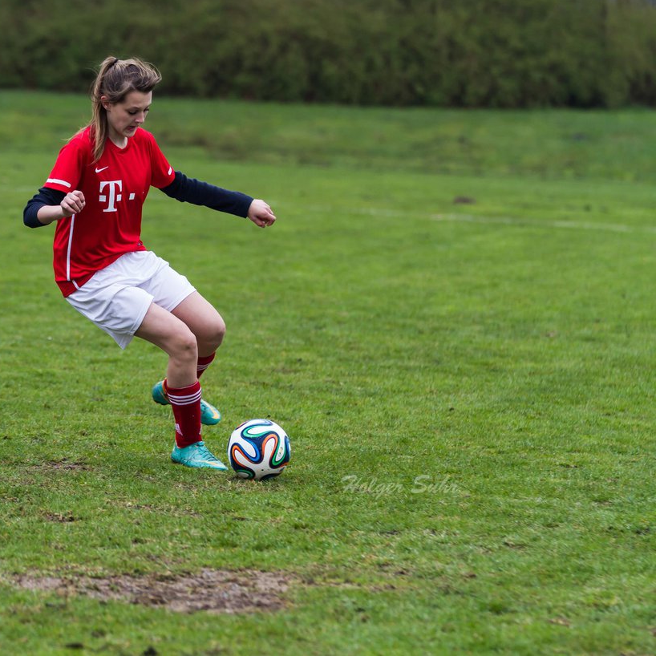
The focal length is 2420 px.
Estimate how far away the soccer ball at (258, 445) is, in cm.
1146.1
